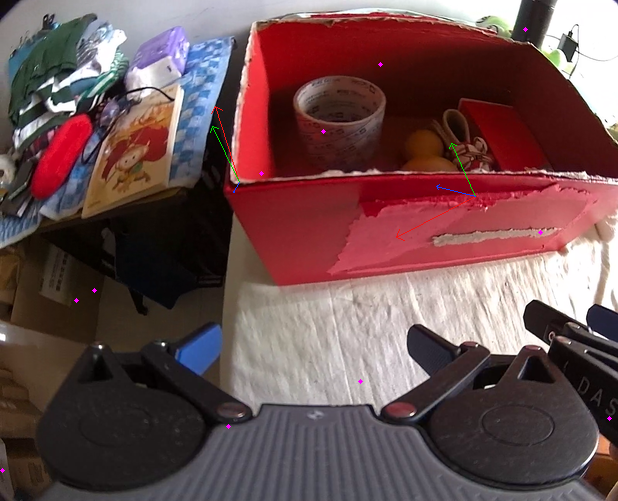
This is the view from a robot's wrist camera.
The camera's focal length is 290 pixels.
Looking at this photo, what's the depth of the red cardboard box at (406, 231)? 15.5 centimeters
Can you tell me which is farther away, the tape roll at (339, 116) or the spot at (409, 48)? the tape roll at (339, 116)
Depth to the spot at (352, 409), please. 6.0 centimeters
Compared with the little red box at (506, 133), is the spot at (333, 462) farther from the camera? no
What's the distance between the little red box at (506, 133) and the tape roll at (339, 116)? 18.3 centimeters
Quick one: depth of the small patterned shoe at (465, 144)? 21.6 centimeters
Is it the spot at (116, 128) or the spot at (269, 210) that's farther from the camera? the spot at (116, 128)
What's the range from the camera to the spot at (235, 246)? 24.3 centimeters
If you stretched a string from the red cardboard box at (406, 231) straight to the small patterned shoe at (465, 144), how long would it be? 13.2 centimeters
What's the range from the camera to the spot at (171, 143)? 31.2 centimeters
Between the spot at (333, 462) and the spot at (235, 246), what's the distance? 21.8 centimeters
